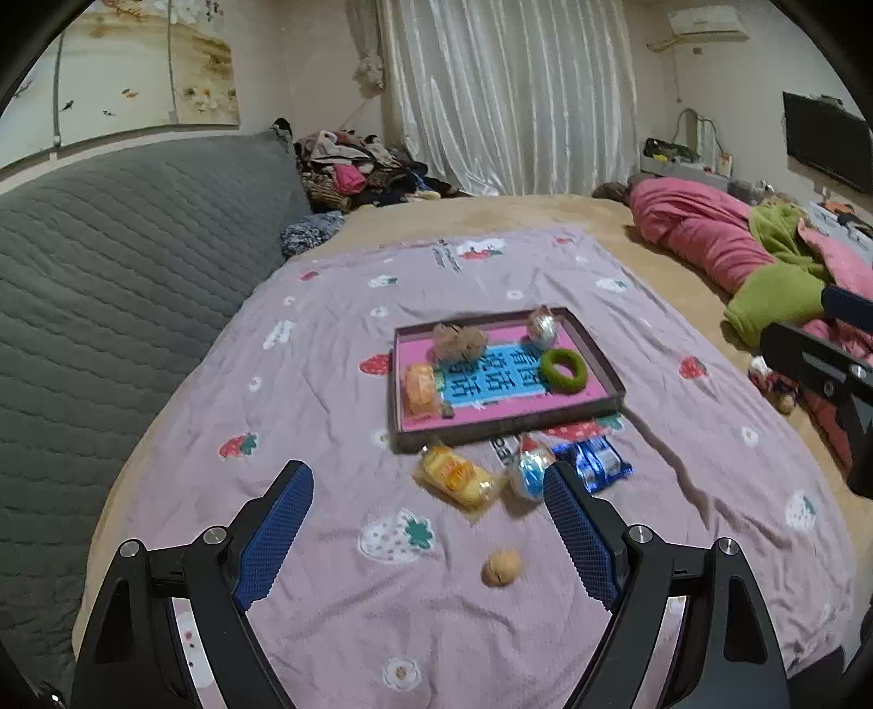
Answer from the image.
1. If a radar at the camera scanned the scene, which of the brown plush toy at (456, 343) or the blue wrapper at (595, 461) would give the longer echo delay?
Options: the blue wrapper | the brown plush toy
the brown plush toy
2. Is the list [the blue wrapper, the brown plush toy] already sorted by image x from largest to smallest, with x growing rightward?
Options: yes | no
yes
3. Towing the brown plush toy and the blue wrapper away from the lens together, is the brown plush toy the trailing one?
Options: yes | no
no
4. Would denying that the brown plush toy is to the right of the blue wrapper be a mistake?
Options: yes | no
no
